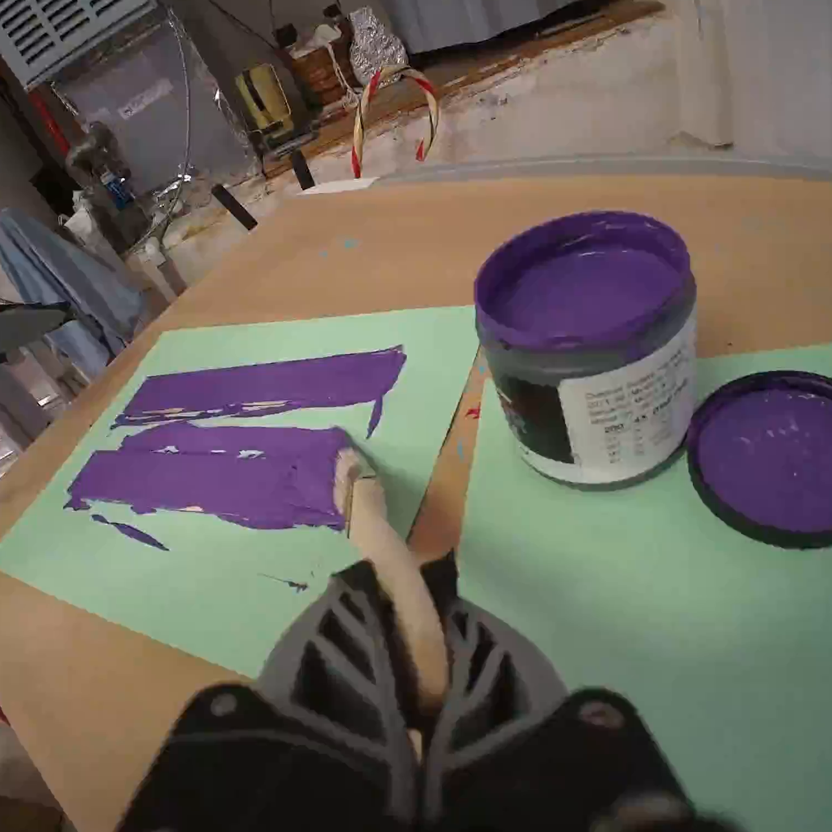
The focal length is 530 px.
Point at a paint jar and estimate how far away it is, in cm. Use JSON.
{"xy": [584, 306], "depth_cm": 17.8}
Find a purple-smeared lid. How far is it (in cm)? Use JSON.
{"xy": [794, 457], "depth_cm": 17.5}
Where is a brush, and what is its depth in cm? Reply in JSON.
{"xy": [398, 583], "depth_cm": 11.5}
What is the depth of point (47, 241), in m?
0.987
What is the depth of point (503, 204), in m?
0.363
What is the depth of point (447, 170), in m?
0.432
